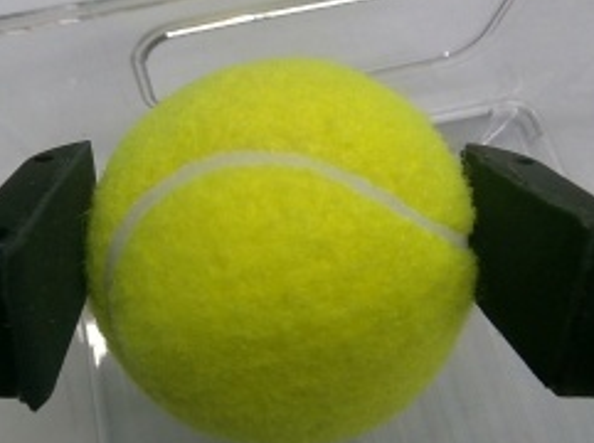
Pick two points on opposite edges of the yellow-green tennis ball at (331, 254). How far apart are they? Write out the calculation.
Real size ≈ 6.7 cm
Edge pixels: (89, 254), (471, 254)
Size in the image = 471 - 89 = 382 px
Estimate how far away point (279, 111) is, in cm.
8.5
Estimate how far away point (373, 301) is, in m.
0.082
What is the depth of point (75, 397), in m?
0.143
